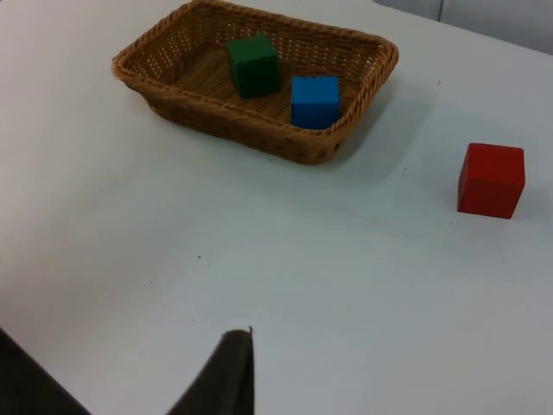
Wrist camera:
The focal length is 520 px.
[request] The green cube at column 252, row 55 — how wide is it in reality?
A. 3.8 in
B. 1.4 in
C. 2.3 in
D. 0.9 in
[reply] C
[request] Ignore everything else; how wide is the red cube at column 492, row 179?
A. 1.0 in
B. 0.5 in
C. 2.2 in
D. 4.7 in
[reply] C
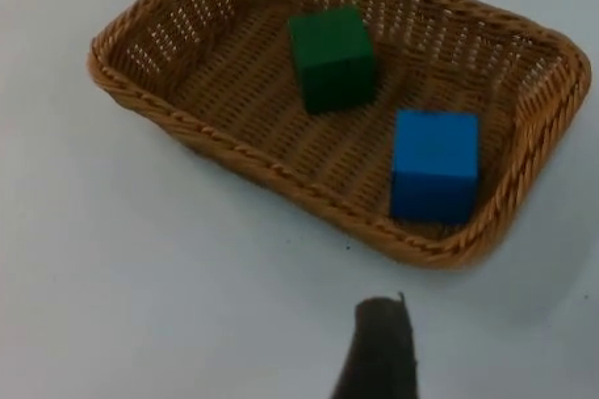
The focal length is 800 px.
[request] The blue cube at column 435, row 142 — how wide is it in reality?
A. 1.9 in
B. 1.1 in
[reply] A
